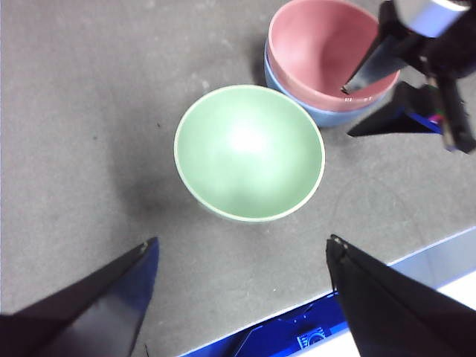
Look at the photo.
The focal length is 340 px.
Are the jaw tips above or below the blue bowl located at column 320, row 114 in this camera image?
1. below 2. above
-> 1.
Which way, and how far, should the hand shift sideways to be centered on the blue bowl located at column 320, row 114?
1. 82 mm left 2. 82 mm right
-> 2.
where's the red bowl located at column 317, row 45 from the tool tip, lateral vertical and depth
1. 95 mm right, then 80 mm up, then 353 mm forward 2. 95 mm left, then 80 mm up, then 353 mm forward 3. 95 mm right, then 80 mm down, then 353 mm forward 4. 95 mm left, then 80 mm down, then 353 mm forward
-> 1.
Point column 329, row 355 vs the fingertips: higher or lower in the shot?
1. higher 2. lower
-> 2.
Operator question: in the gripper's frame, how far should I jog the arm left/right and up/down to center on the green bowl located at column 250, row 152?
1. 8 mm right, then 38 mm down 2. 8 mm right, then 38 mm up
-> 1.
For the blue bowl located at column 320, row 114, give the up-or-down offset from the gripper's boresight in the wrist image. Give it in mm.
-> 10 mm up
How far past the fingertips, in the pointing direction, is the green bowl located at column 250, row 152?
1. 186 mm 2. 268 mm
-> 2.
